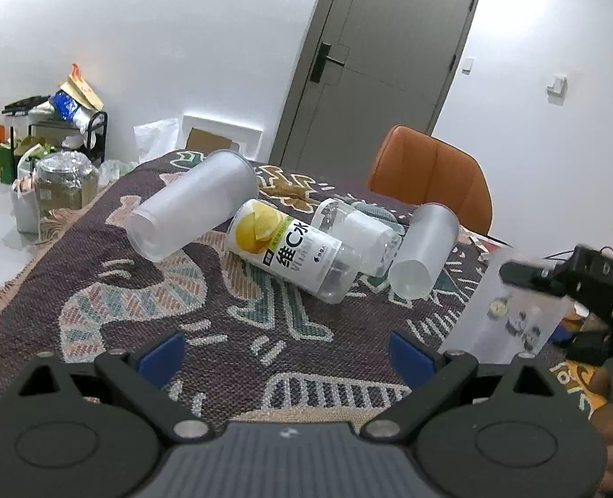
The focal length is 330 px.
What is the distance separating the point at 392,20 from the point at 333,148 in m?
0.835

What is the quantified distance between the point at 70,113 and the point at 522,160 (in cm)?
212.6

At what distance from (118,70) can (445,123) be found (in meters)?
1.854

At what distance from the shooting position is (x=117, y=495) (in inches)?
1.35

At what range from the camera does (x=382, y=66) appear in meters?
1.557

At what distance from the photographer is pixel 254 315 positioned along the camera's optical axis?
0.281 metres

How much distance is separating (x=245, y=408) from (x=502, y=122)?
1.533 meters

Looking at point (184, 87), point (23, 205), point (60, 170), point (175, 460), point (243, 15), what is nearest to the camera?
point (175, 460)

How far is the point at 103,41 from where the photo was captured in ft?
4.140

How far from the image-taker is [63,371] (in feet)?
0.219

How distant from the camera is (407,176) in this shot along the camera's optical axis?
0.894 meters

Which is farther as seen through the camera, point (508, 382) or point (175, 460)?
point (508, 382)

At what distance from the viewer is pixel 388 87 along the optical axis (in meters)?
1.624

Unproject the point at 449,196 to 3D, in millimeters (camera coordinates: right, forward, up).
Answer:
(453, 959, 167)

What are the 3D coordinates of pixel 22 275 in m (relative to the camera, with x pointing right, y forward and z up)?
(-0.263, 0.219, -0.024)

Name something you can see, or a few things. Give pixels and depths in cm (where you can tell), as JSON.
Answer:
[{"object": "patterned tablecloth", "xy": [185, 313], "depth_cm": 25.0}, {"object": "clear cup", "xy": [357, 234]}, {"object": "orange chair", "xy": [427, 172], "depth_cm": 93.3}, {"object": "rack", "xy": [57, 146]}, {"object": "lemon drink bottle", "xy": [291, 252], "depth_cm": 29.9}, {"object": "grey door", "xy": [383, 58], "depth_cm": 153.3}]

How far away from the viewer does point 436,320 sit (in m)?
0.359

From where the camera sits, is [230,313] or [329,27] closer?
[230,313]
